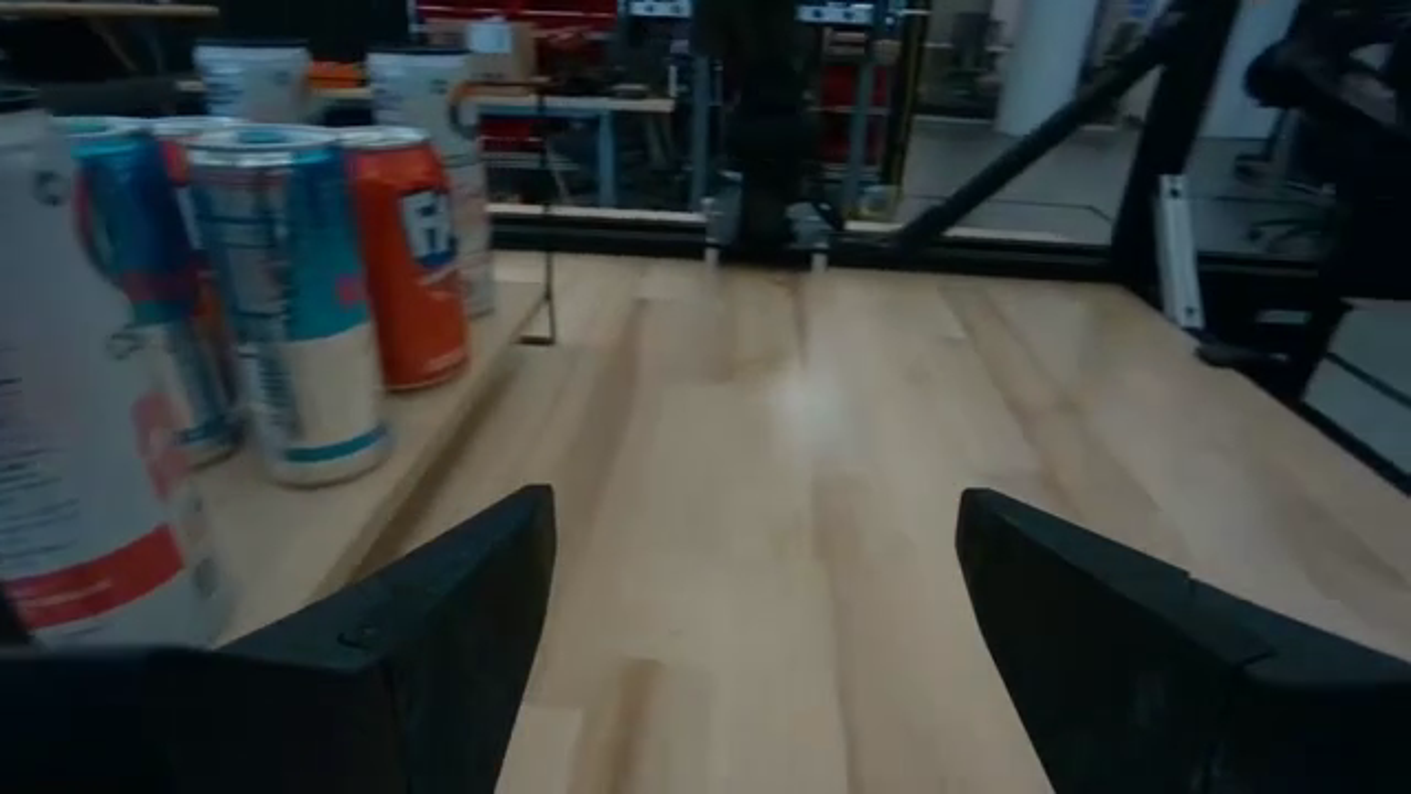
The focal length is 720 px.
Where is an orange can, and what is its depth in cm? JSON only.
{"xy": [393, 164], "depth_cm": 31.5}
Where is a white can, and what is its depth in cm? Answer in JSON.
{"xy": [252, 69], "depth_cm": 37.9}
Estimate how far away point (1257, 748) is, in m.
0.059
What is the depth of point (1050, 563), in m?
0.085
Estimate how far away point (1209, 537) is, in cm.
36.3
